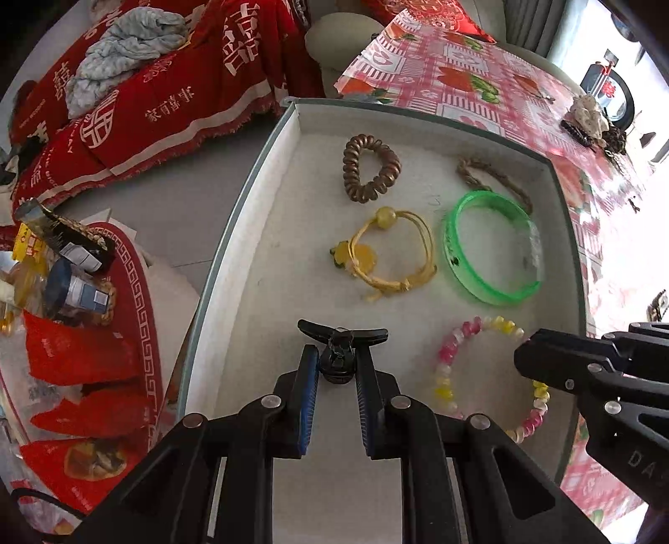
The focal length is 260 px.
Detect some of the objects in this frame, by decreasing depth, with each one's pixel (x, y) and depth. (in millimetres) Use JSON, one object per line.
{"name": "brown braided bracelet", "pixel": [524, 201], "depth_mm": 155}
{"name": "white shallow box", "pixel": [272, 268], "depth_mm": 147}
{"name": "yellow cord bracelet", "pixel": [385, 217], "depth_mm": 146}
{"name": "brown braided bracelet", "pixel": [390, 170], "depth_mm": 139}
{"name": "green bangle", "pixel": [461, 268], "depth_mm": 136}
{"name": "pink yellow bead bracelet", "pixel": [447, 352], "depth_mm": 125}

